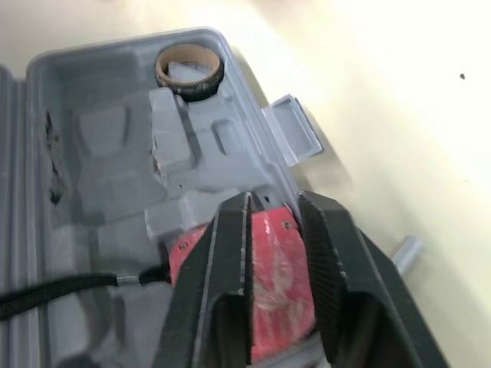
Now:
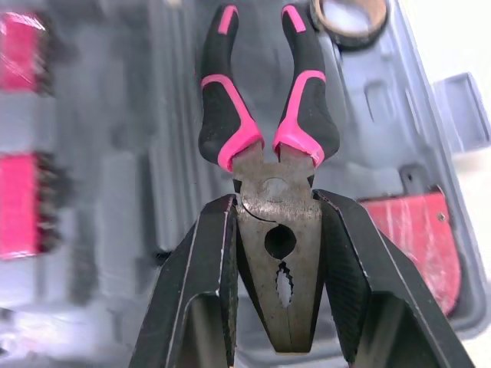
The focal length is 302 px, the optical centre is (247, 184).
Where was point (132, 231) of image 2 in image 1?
out of view
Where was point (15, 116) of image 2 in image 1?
out of view
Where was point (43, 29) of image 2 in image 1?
out of view
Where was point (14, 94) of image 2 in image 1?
out of view
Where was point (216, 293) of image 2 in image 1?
on the gripper
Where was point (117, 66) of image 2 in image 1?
out of view
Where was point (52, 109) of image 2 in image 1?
out of view
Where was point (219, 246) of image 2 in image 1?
on the gripper
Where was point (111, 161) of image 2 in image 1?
out of view
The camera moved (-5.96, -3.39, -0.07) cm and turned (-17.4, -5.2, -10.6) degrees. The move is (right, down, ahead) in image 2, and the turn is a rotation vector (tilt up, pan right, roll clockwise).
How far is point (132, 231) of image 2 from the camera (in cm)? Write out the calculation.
Same point in image 1: out of view, so can't triangulate
Depth: about 13.3 cm
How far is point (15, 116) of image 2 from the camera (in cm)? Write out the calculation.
Same point in image 1: out of view, so can't triangulate
Depth: about 13.6 cm
